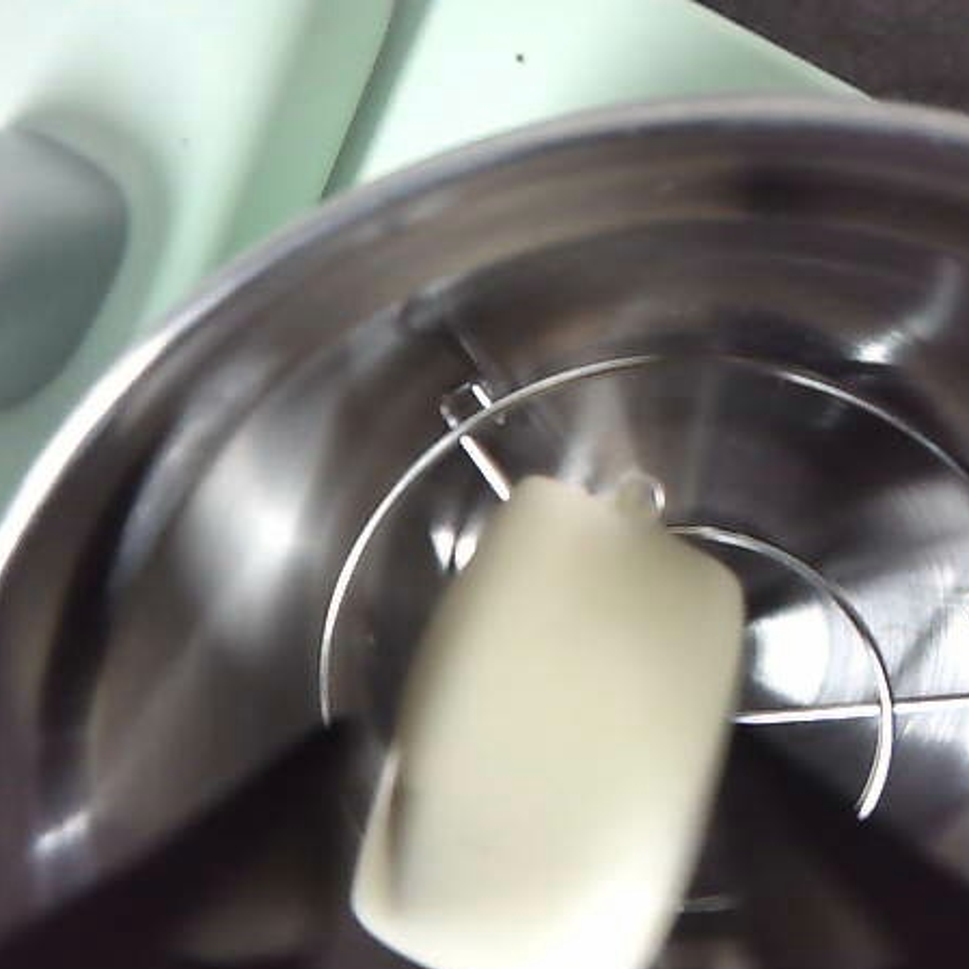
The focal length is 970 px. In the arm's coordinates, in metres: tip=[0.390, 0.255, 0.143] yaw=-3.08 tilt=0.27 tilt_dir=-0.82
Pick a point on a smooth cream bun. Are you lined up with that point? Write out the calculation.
Smooth cream bun: at (555, 713)
Spot straight below the gripper: (536, 748)
Offset right in the picture ≈ 0.006 m
Offset up in the picture ≈ 0.014 m
Picture right, in the arm's axes = (cos(yaw), sin(yaw)) = (cos(-3.08), sin(-3.08)) = (-0.998, -0.062)
Picture up, in the arm's axes = (-sin(yaw), cos(yaw)) = (0.062, -0.998)
Move = offset right × picture right + offset up × picture up = 0.006 × (-0.998, -0.062) + 0.014 × (0.062, -0.998) = (-0.005, -0.014) m
Target = tip + move = (0.390, 0.255) + (-0.005, -0.014) = (0.385, 0.241) m
Distance to move = √((-0.005)² + (-0.014)²) = 0.015 m
Lined up (within 0.02 m)? 0.015 < 0.02, so yes
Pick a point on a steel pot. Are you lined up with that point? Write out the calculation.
Steel pot: at (145, 475)
Spot straight below the gripper: (536, 748)
Offset right in the picture ≈ -0.038 m
Offset up in the picture ≈ 0.036 m
Picture right, in the arm's axes = (cos(yaw), sin(yaw)) = (cos(-3.08), sin(-3.08)) = (-0.998, -0.062)
Picture up, in the arm's axes = (-sin(yaw), cos(yaw)) = (0.062, -0.998)
Move = offset right × picture right + offset up × picture up = -0.038 × (-0.998, -0.062) + 0.036 × (0.062, -0.998) = (0.040, -0.034) m
Target = tip + move = (0.390, 0.255) + (0.040, -0.034) = (0.430, 0.221) m
Distance to move = √(0.040² + (-0.034)²) = 0.052 m
Lined up (within 0.02 m)? 0.052 ≥ 0.02, so no
